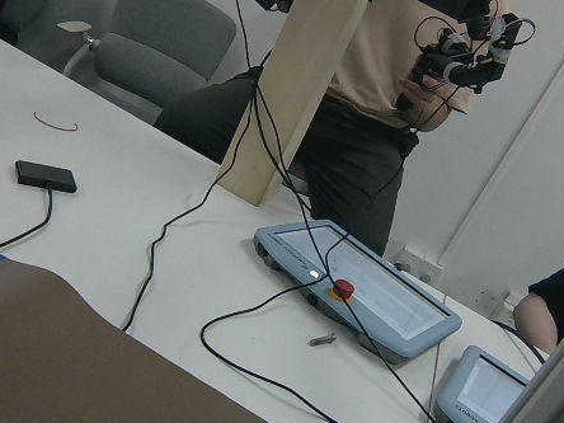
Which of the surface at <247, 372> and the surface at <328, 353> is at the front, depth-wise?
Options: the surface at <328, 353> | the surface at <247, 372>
the surface at <247, 372>
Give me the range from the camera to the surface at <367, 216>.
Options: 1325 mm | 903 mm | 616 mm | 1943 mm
1325 mm
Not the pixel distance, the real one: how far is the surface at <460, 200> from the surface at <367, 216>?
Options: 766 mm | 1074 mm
1074 mm
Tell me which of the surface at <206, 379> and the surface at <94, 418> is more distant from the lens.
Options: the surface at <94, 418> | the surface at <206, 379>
the surface at <206, 379>
